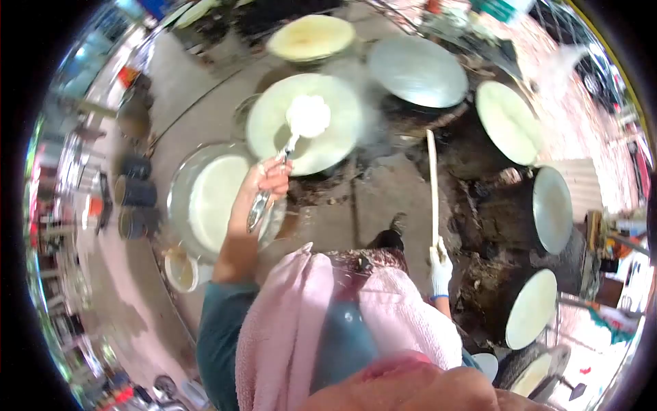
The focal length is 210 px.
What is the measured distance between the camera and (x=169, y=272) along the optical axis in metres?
0.85

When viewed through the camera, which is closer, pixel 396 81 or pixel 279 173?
pixel 279 173

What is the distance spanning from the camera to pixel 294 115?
16.51 inches

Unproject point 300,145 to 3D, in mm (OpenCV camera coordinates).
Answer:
(-130, -217, 587)

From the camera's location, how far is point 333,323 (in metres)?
0.23

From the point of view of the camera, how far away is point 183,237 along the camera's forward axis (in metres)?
0.70

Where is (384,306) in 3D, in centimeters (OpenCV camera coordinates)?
(4.7, 10.3, 23.1)

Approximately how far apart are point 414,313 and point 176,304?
2234mm

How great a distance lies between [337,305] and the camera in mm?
258

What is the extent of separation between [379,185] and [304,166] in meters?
0.85

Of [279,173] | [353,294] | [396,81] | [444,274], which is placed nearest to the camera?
[353,294]

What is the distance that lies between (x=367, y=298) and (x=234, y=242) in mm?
241

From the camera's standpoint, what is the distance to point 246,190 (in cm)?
32.6

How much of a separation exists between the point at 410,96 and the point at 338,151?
13.35 inches

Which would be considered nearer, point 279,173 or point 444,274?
point 279,173

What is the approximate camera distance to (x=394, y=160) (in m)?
1.35

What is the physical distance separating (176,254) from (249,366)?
102.1 cm

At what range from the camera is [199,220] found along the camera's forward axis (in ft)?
2.57

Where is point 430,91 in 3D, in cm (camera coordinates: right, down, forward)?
(31.2, -46.5, 62.0)

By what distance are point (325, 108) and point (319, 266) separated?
35.0 cm

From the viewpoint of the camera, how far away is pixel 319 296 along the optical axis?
0.24 meters

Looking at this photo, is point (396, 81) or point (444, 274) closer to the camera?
point (444, 274)

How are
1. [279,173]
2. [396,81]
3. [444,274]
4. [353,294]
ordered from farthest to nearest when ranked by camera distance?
1. [396,81]
2. [444,274]
3. [279,173]
4. [353,294]
